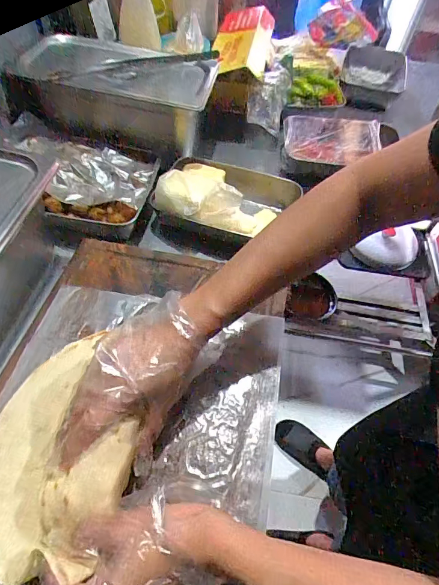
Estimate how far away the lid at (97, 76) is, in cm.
65.8
